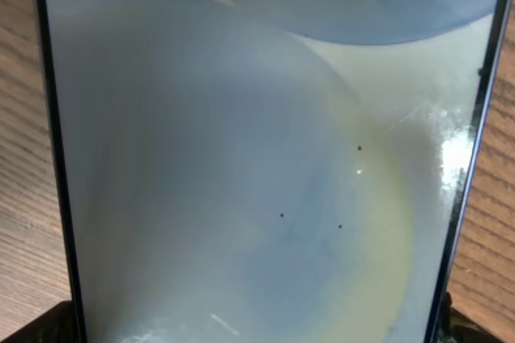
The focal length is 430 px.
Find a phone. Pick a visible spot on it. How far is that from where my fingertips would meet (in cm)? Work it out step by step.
Where the fingertips would meet: at (259, 327), depth ≈ 9.5 cm
Phone: at (269, 67), depth ≈ 7.0 cm
Forward = object depth − fingertip depth = 7.0 − 9.5 = -2.5 cm
Right of the fingertips ≈ 0.2 cm
Down from the fingertips ≈ -5.2 cm
Total distance = √(forward² + right² + down²) = √((-2.5)² + 0.2² + (-5.2)²) = 5.8 cm
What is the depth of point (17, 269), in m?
0.188
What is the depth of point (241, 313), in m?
0.084
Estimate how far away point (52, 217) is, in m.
0.171
